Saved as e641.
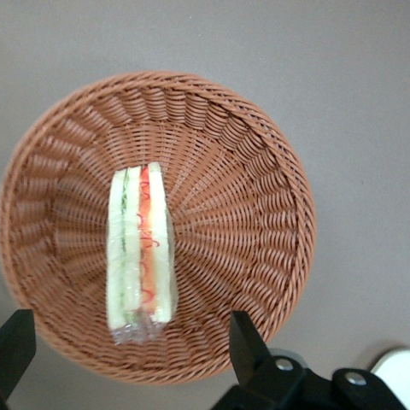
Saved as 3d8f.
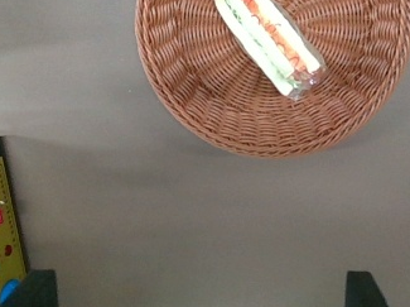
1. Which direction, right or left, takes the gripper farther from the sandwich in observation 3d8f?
Left
